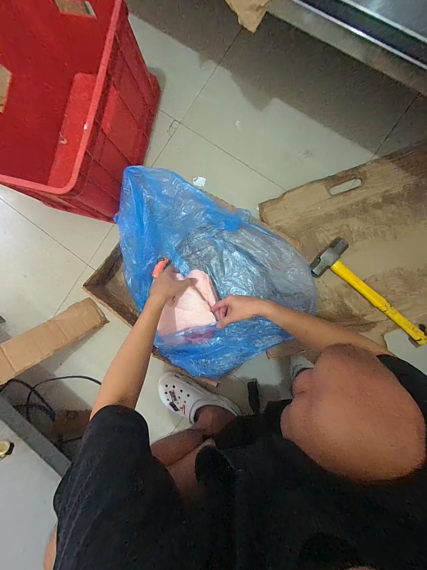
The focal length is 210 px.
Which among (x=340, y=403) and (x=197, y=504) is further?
(x=197, y=504)

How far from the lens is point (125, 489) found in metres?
0.30

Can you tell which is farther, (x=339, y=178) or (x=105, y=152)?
(x=339, y=178)

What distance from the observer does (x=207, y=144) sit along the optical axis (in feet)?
2.38

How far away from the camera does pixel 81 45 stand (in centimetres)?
70.8

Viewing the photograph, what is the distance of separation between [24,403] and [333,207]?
1263 millimetres

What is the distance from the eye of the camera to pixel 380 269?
25.67 inches

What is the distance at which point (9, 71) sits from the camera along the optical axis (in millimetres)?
587

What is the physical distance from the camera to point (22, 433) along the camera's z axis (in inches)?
21.24

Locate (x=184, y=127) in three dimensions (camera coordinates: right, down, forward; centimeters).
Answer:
(-10.2, -55.1, 73.2)

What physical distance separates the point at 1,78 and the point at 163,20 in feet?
1.70

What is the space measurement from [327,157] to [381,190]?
196mm

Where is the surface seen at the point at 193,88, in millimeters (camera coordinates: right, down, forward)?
(-69, -676, 720)

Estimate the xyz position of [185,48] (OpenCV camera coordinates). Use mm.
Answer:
(-93, -798, 707)

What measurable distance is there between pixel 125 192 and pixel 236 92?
1.699 feet

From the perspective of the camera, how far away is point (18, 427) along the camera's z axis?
21.30 inches

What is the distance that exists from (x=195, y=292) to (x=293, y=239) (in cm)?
34.2

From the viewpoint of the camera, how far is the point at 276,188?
69.7 centimetres

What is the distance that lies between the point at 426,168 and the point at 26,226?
1317 millimetres

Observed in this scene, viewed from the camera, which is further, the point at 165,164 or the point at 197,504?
the point at 165,164

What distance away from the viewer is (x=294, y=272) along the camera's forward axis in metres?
0.60

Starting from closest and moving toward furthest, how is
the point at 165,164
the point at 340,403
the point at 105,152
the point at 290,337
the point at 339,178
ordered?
the point at 340,403
the point at 290,337
the point at 105,152
the point at 339,178
the point at 165,164

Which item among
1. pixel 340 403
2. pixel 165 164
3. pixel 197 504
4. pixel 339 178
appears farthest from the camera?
pixel 165 164
